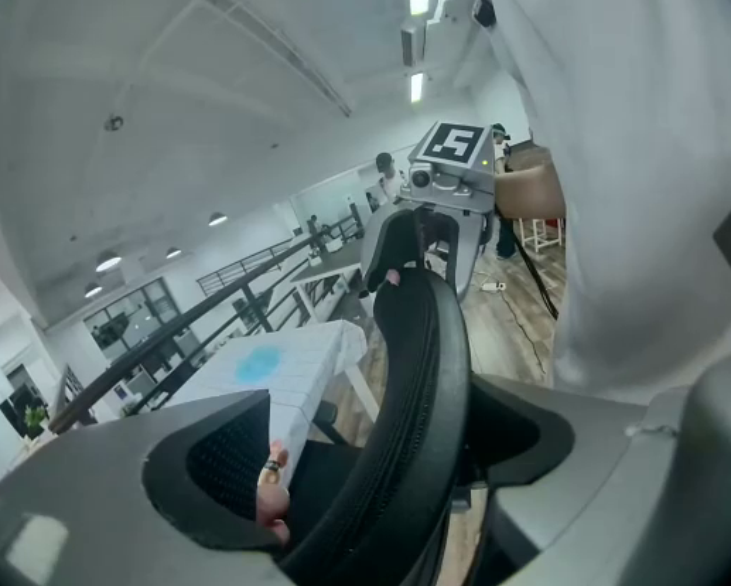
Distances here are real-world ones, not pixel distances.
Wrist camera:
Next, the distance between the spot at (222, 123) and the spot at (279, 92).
107 cm.

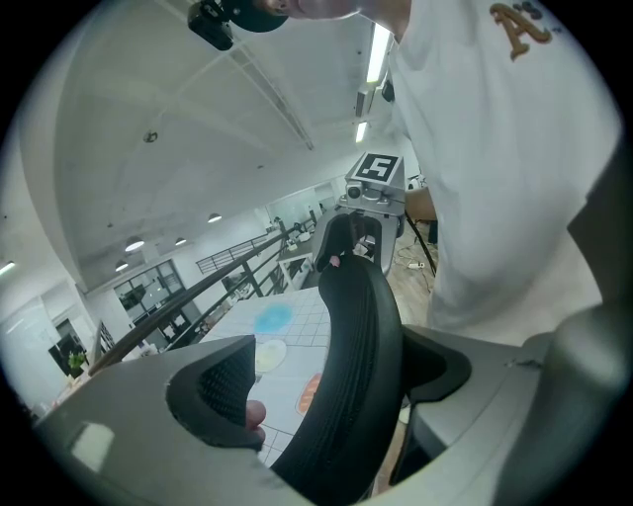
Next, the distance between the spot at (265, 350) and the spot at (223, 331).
42 cm.

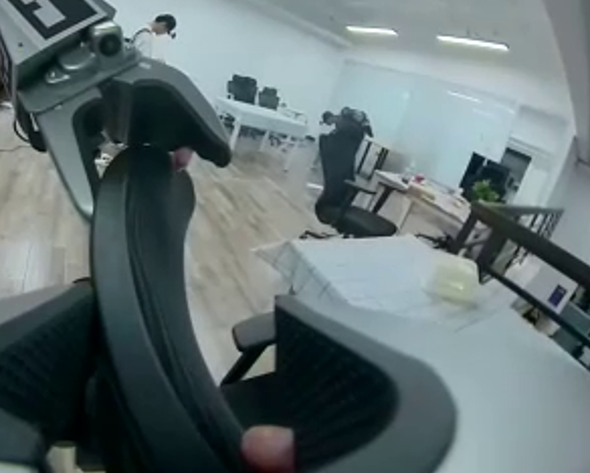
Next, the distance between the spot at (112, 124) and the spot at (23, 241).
164 cm.

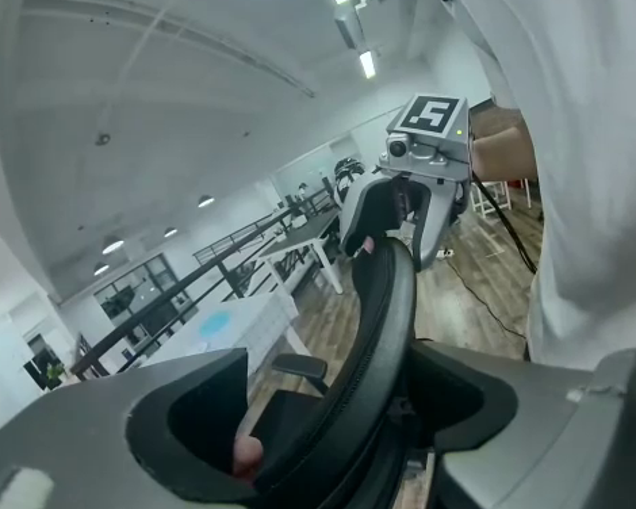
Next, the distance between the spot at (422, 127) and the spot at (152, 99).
363 cm.

